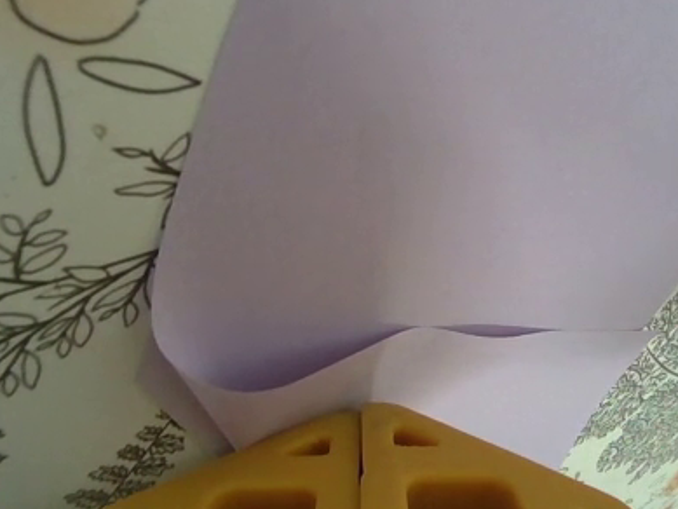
### What's the depth to the paper at column 518, row 58 in inches?
Approximately 2.8 inches

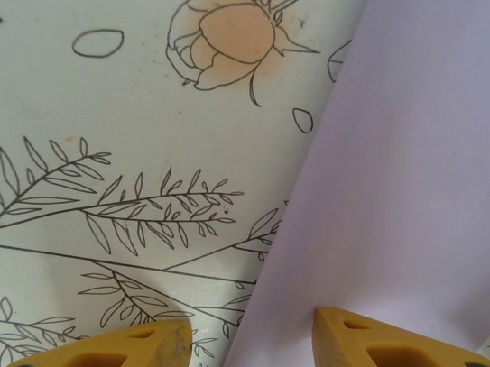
### What's the depth to the paper at column 405, row 230 in inches?
Approximately 3.6 inches

